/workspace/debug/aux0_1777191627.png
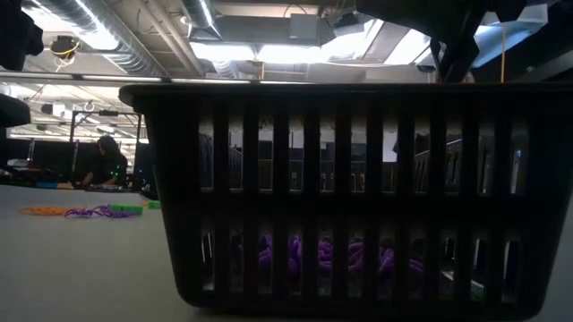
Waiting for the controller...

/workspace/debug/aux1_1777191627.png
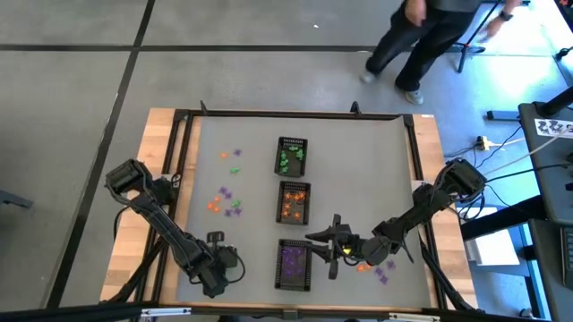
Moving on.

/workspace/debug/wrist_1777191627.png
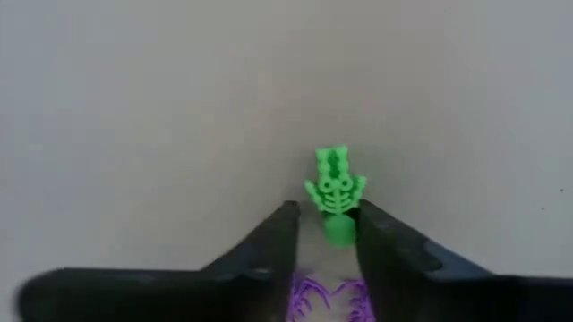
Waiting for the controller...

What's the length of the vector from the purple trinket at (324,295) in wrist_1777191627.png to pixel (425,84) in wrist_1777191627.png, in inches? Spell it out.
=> four inches
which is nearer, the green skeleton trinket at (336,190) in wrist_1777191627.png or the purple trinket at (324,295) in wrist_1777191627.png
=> the green skeleton trinket
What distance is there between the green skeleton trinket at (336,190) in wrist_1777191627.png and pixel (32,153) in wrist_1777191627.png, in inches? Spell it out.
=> five inches
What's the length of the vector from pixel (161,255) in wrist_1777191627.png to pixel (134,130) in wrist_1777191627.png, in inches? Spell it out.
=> two inches
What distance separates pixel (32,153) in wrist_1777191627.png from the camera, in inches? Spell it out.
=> five inches
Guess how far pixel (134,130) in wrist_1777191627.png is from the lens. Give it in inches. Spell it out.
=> five inches
